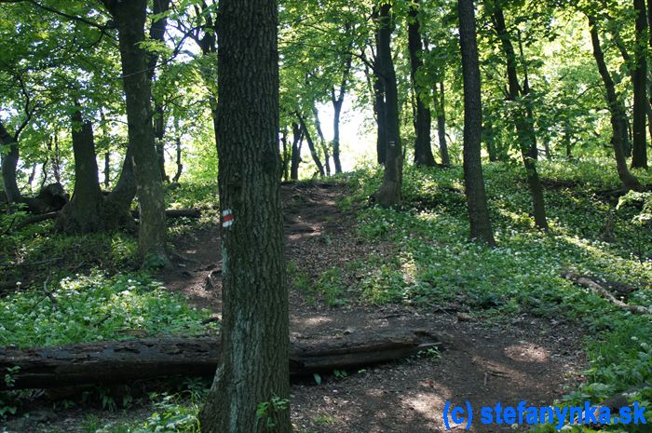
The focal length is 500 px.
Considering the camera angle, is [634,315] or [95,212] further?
[95,212]

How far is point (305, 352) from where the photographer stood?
6.46 m

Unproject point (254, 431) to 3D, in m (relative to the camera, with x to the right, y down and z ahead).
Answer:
(-0.62, 1.86, 4.31)

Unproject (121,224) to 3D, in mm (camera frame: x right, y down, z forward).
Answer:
(-6130, 251, 14930)

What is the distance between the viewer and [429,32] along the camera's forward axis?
22828mm

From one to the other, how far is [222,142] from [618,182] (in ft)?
59.4

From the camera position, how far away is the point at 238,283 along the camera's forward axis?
4.39 meters

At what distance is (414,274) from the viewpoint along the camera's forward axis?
10703mm

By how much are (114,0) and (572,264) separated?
40.7ft

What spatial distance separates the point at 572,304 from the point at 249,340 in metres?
6.21

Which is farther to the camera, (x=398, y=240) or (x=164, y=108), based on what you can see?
(x=164, y=108)

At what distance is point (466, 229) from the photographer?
14.3 metres

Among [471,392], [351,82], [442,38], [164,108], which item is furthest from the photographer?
[351,82]

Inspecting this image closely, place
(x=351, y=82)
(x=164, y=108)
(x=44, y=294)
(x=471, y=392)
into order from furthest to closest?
(x=351, y=82)
(x=164, y=108)
(x=44, y=294)
(x=471, y=392)

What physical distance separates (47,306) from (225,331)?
5.31m

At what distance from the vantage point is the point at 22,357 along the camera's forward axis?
5.28 m

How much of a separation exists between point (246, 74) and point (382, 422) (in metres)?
3.98

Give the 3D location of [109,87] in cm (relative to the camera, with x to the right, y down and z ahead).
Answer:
(-603, -361, 1387)

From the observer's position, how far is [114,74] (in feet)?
45.6

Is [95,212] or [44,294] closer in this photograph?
[44,294]

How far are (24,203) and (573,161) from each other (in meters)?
22.0

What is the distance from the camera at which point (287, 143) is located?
116 ft

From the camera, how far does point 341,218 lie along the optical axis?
17.1 meters
